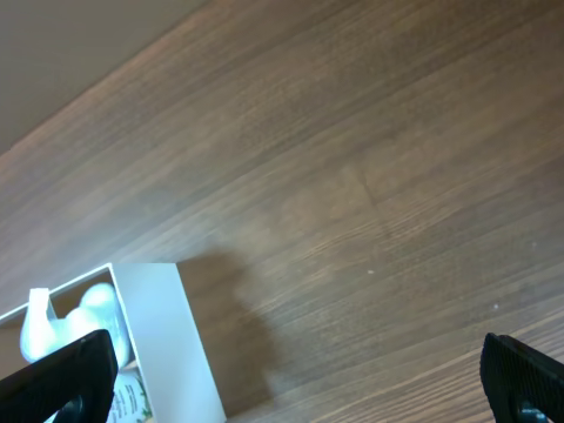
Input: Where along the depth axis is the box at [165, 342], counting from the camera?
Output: 0.383 metres
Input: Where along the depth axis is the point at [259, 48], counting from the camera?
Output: 0.466 metres
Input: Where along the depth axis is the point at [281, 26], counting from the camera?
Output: 0.461 metres
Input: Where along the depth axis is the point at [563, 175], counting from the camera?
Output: 0.339 metres
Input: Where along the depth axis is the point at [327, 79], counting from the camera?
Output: 0.431 metres
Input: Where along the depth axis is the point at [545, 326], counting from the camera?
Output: 0.328 metres
